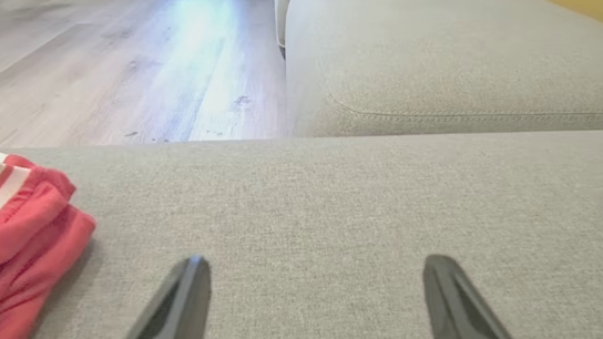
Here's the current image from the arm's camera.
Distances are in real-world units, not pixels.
As the crow flies, the point at 584,187 to the point at 367,314 is 18.3 centimetres.
As the crow flies, the point at 386,263 to the point at 470,229 is 5.5 centimetres.
As the crow flies, the point at 83,131 to the point at 343,61 is 93.0 centimetres.
The range from the camera to the point at 386,263 is 25.5 centimetres.
